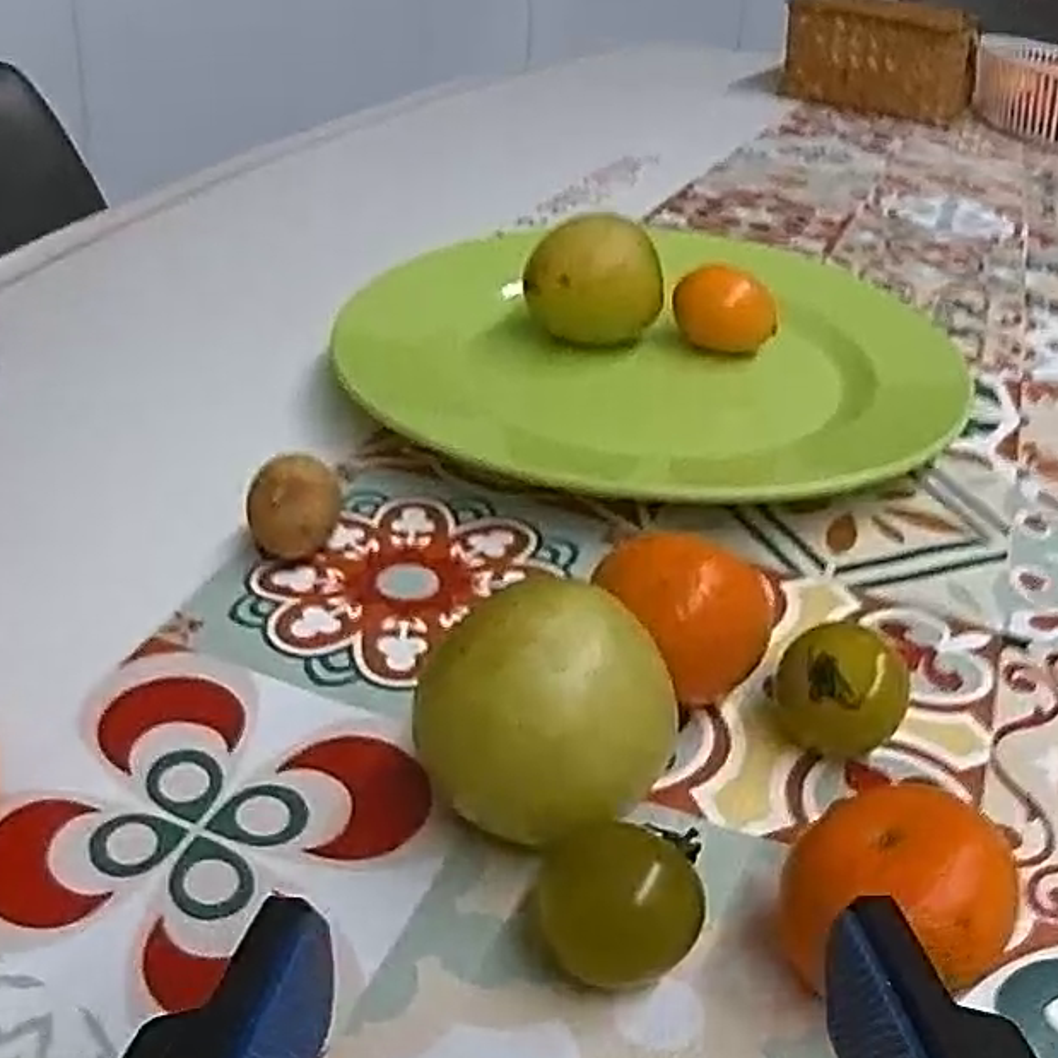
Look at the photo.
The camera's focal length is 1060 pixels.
Operator: If the camera were focused on the green-yellow fruit at (593, 282), would switching to the green tomato at (617, 903) mean focusing nearer?
Robot: yes
Operator: Does the small orange at (723, 305) fall short of being as close to the camera as the green tomato at (617, 903)?
Robot: yes
